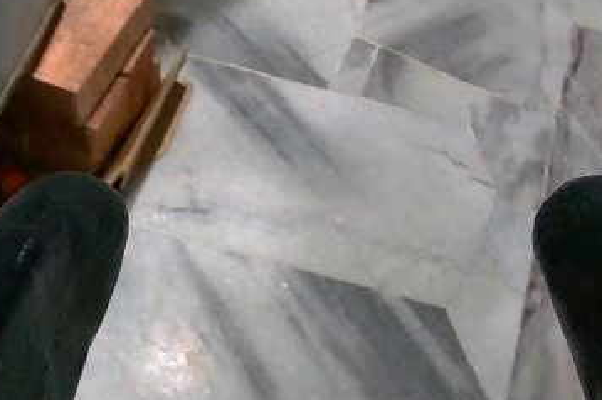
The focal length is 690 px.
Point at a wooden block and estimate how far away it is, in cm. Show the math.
Position in the image: (108, 14)
Edges: (54, 32), (120, 68)
Apparent size = √((120 − 54)² + (68 − 32)²) = 75 px
Real size ≈ 8.8 cm
Distance = focal length × real size ÷ apparent size = 690 × 8.8 ÷ 75 = 81.0 cm
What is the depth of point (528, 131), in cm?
108.8
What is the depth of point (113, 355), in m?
0.814
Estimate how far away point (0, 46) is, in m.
0.701
